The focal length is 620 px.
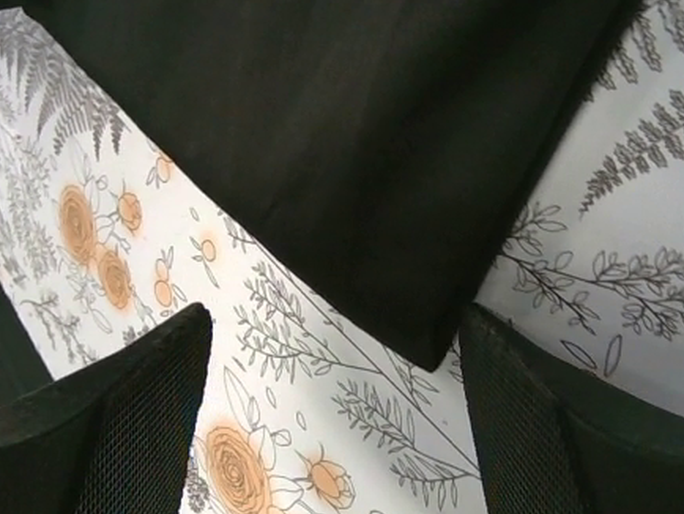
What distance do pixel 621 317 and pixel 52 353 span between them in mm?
326

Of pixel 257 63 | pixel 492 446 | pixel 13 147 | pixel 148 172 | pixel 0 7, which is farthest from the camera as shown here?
pixel 13 147

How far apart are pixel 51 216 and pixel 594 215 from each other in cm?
28.3

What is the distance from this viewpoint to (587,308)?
131mm

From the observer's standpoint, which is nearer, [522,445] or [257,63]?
[522,445]

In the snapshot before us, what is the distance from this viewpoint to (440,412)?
165mm

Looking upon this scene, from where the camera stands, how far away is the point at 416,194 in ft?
0.502

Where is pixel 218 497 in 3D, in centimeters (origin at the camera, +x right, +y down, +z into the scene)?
(-5.0, 9.8, 25.4)

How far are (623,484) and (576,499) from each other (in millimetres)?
15

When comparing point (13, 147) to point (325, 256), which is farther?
point (13, 147)

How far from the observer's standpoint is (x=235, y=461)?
240mm

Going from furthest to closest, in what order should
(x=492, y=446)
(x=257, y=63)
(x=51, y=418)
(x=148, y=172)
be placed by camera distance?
(x=148, y=172), (x=257, y=63), (x=492, y=446), (x=51, y=418)

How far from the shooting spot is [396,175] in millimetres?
155

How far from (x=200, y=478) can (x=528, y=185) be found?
0.639 ft

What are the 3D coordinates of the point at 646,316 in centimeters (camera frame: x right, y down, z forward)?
(6.1, 1.2, 12.3)

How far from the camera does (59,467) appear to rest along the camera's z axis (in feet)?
0.230

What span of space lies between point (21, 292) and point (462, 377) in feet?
1.054

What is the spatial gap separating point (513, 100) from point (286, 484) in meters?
0.155

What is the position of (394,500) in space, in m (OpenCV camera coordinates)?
(0.015, 0.071, 0.183)

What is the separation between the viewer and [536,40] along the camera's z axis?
0.125 m

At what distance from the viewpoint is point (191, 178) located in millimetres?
220

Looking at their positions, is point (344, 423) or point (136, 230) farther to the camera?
point (136, 230)

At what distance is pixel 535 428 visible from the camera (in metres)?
0.092
